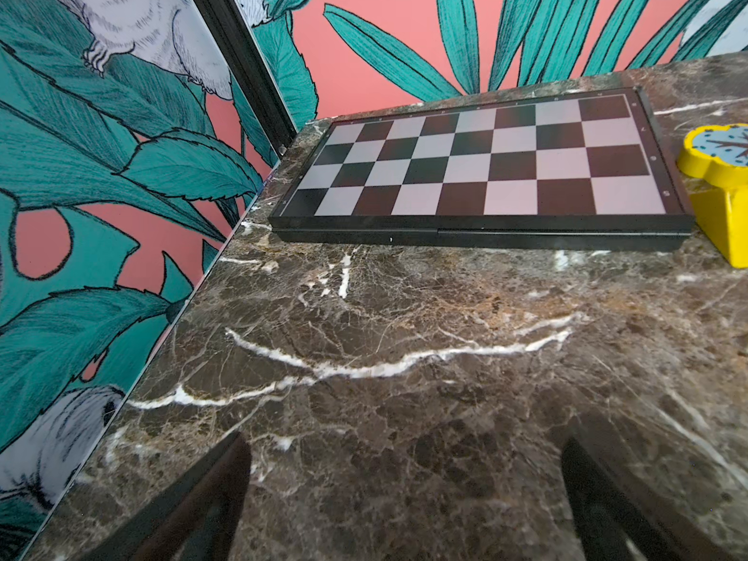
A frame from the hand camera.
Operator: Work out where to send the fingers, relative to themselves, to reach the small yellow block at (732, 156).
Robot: right 21.1 cm, up 5.3 cm, forward 15.1 cm
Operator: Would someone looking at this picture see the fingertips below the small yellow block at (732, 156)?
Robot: yes
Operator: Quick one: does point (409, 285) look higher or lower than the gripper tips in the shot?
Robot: higher
